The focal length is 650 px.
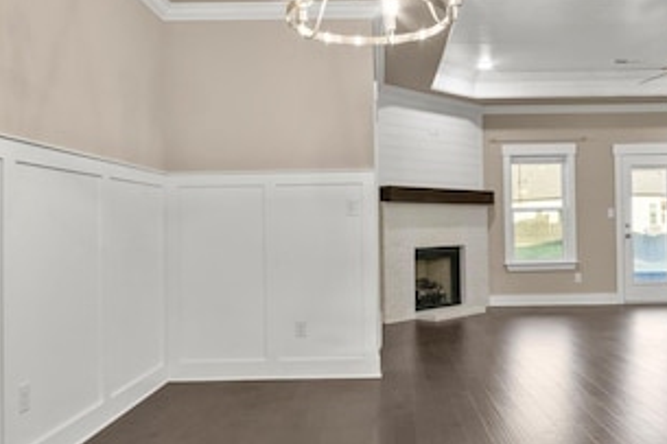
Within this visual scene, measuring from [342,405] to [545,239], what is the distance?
5.78 m

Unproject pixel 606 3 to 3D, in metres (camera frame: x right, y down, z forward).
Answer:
(2.33, -1.86, 5.34)

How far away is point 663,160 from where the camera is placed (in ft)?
28.5

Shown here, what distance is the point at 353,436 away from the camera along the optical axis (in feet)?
11.0

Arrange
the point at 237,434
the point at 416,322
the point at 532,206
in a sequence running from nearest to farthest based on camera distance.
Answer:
the point at 237,434 < the point at 416,322 < the point at 532,206

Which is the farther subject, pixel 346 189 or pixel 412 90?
pixel 412 90

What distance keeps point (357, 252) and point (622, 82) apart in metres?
5.24

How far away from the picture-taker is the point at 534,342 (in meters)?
5.98

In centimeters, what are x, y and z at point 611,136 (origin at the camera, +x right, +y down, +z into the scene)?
(387, -118, 875)

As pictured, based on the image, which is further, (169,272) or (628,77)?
(628,77)

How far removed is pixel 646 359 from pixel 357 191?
269 centimetres

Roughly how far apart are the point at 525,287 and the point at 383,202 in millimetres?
2874

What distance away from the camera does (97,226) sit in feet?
11.9

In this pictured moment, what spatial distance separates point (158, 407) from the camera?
4.02 m

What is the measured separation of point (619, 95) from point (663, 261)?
244 centimetres

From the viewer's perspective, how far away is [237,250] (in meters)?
4.70

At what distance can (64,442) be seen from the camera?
10.6 feet

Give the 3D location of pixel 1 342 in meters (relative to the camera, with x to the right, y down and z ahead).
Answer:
(-1.33, 0.48, 2.74)

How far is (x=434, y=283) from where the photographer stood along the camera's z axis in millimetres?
8237

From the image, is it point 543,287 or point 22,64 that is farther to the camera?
point 543,287

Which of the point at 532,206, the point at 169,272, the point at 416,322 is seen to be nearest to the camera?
the point at 169,272

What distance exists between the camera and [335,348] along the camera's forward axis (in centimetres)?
468

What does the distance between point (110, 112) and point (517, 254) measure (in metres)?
6.38
